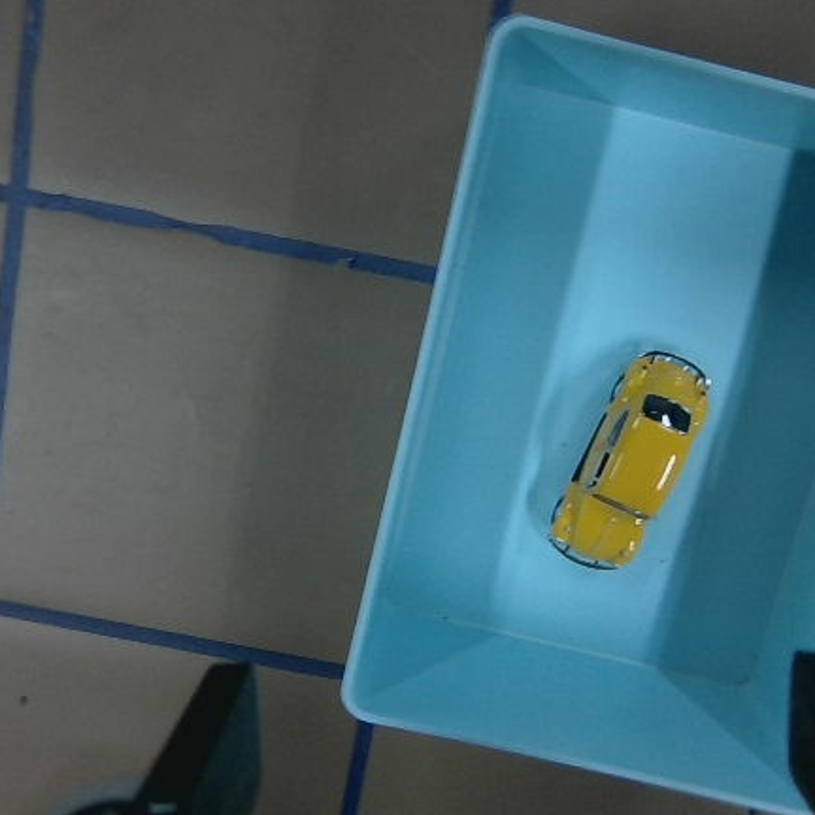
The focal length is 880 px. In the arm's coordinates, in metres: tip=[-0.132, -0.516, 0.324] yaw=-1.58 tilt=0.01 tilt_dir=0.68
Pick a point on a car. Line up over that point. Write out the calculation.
Car: pixel (627, 472)
Spot straight below the gripper: (479, 407)
Gap right in the picture ≈ 0.073 m
Gap up in the picture ≈ -0.030 m
Picture right, in the arm's axes = (cos(yaw), sin(yaw)) = (cos(-1.58), sin(-1.58)) = (-0.009, -1.000)
Picture up, in the arm's axes = (-sin(yaw), cos(yaw)) = (1.000, -0.009)
Move = gap right * picture right + gap up * picture up = 0.073 * (-0.009, -1.000) + (-0.030) * (1.000, -0.009) = (-0.031, -0.073) m
Target = tip + move = (-0.132, -0.516) + (-0.031, -0.073) = (-0.163, -0.589) m
Length of the move = sqrt((-0.031)^2 + (-0.073)^2) = 0.079 m
Already lined up (within 0.02 m)? 0.079 >= 0.02, so no
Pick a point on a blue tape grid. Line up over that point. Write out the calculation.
Blue tape grid: pixel (16, 195)
Spot straight below the gripper: (479, 407)
Gap right in the picture ≈ -0.247 m
Gap up in the picture ≈ 0.122 m
Picture right, in the arm's axes = (cos(yaw), sin(yaw)) = (cos(-1.58), sin(-1.58)) = (-0.009, -1.000)
Picture up, in the arm's axes = (-sin(yaw), cos(yaw)) = (1.000, -0.009)
Move = gap right * picture right + gap up * picture up = -0.247 * (-0.009, -1.000) + 0.122 * (1.000, -0.009) = (0.124, 0.246) m
Target = tip + move = (-0.132, -0.516) + (0.124, 0.246) = (-0.008, -0.270) m
Length of the move = sqrt(0.124^2 + 0.246^2) = 0.275 m
Already lined up (within 0.02 m)? 0.275 >= 0.02, so no
